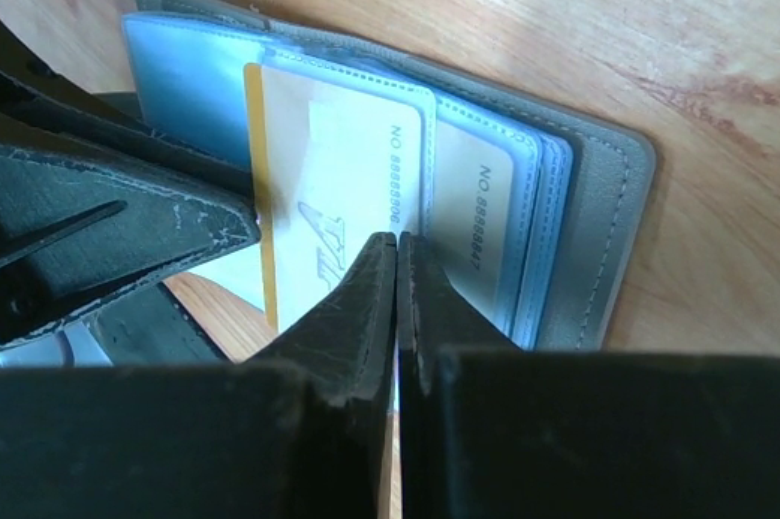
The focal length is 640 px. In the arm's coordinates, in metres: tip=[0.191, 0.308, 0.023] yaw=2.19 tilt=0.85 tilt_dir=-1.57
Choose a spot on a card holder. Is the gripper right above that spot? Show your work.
Card holder: pixel (614, 157)
Going straight down, the gripper lands at: (422, 224)
Gap right in the picture ~ 0.048 m
Gap up in the picture ~ 0.032 m
Picture right, in the arm's axes = (cos(yaw), sin(yaw)) = (cos(2.19), sin(2.19)) = (-0.580, 0.814)
Picture up, in the arm's axes = (-sin(yaw), cos(yaw)) = (-0.814, -0.580)
Move = gap right * picture right + gap up * picture up = 0.048 * (-0.580, 0.814) + 0.032 * (-0.814, -0.580) = (-0.054, 0.021) m
Target = tip + move = (0.191, 0.308) + (-0.054, 0.021) = (0.137, 0.329) m
Distance to move = sqrt((-0.054)**2 + 0.021**2) = 0.058 m
Lined up (within 0.02 m)? 0.058 >= 0.02, so no
